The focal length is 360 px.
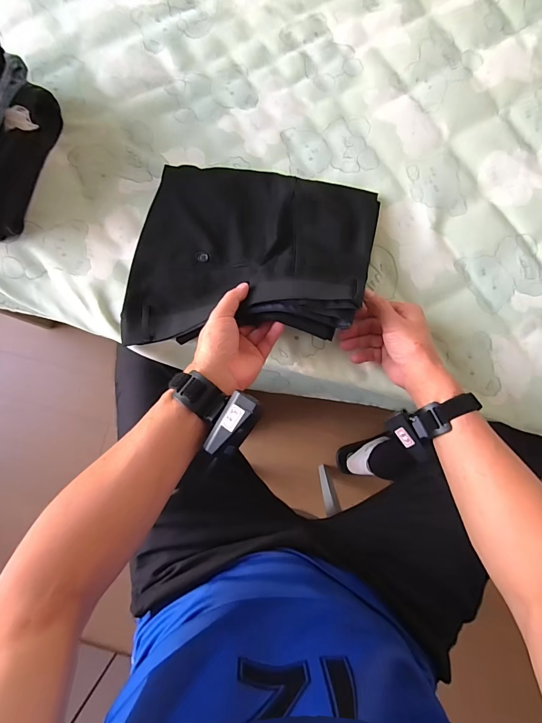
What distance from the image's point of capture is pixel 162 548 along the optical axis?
1.503ft

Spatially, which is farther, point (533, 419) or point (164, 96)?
point (164, 96)

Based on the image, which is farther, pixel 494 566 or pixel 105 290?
pixel 105 290

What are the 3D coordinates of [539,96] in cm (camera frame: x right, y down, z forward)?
(43.3, -42.6, 57.6)

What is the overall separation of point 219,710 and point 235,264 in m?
0.459

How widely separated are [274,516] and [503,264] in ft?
1.628

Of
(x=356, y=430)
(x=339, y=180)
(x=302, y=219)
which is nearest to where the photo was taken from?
(x=302, y=219)

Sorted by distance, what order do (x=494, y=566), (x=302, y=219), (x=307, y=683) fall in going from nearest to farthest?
(x=307, y=683)
(x=494, y=566)
(x=302, y=219)

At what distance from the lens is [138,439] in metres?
0.344

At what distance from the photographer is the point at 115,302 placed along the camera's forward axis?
528 mm

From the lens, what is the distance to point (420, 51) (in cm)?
58.6

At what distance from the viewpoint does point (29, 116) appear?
1.660 ft

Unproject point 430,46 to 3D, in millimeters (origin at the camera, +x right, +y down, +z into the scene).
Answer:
(261, -517, 588)

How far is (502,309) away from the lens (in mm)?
523

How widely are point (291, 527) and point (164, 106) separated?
0.671m

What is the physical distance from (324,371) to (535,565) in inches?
12.05

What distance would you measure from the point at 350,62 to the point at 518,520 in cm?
69.7

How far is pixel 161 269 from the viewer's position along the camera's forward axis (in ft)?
1.682

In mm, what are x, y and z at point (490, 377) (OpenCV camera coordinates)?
(307, 23, 501)

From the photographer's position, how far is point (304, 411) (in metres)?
1.152

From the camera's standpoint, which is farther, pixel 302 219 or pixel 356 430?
pixel 356 430

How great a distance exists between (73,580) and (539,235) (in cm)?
72.0

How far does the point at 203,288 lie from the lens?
1.689ft
